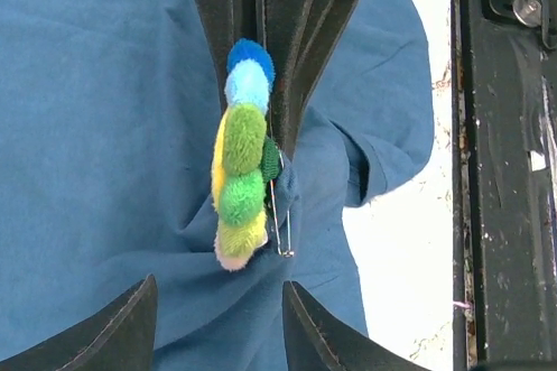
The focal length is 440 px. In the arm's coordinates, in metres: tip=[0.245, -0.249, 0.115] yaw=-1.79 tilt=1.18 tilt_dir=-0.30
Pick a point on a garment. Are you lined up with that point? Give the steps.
Garment: at (49, 112)
Spot straight below the gripper: (200, 313)
Error right in the picture ≈ -0.086 m
Error up in the picture ≈ 0.115 m
Picture right, in the arm's axes = (cos(yaw), sin(yaw)) = (cos(-1.79), sin(-1.79)) = (-0.217, -0.976)
Picture up, in the arm's axes = (-sin(yaw), cos(yaw)) = (0.976, -0.217)
Move = error right × picture right + error up × picture up = -0.086 × (-0.217, -0.976) + 0.115 × (0.976, -0.217) = (0.131, 0.059) m
New position = tip + move = (0.245, -0.249) + (0.131, 0.059) = (0.376, -0.190) m
Distance to move = √(0.131² + 0.059²) = 0.144 m
Lined up (within 0.02 m)? 0.144 ≥ 0.02, so no
